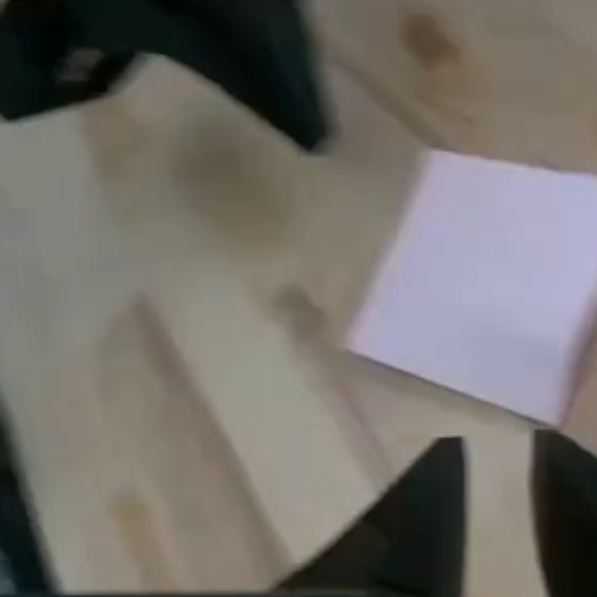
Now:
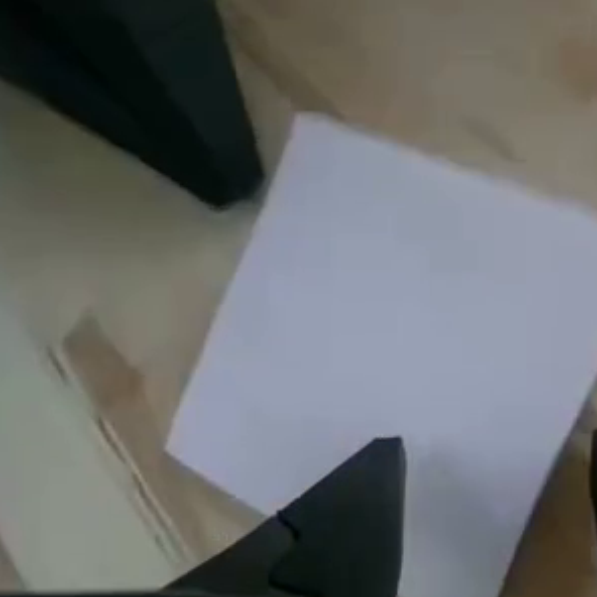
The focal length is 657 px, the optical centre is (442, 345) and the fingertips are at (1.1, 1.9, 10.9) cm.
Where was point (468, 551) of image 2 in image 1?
[530, 378]
